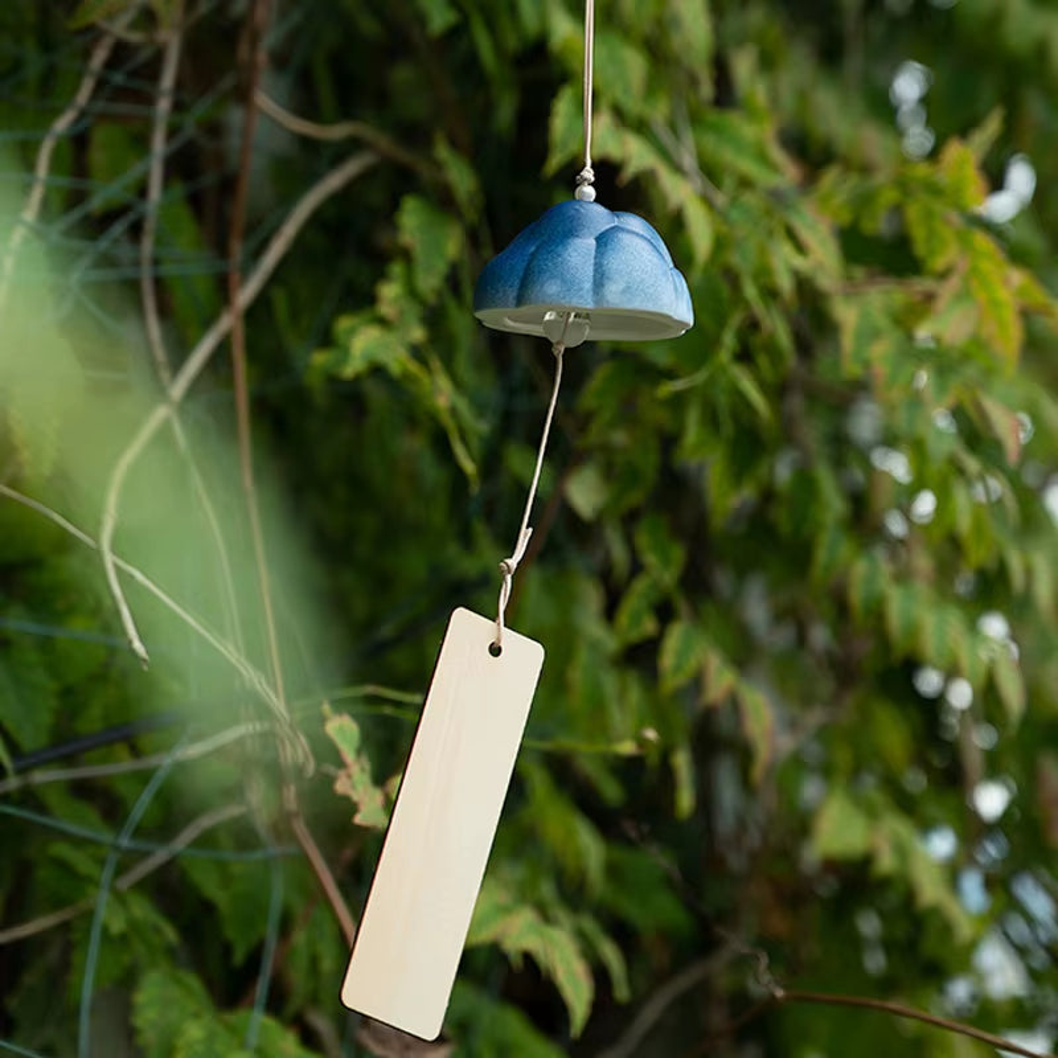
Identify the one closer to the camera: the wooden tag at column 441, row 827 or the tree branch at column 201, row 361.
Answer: The wooden tag.
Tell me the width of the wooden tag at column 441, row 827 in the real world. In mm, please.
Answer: About 29 millimetres.
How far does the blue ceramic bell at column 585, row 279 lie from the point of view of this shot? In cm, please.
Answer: About 64.6 centimetres.
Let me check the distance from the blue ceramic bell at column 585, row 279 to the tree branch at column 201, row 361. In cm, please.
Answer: About 35.5 centimetres.
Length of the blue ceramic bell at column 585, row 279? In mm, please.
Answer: About 58 millimetres.
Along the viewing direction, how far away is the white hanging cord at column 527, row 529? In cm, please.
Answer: About 67.5 centimetres.
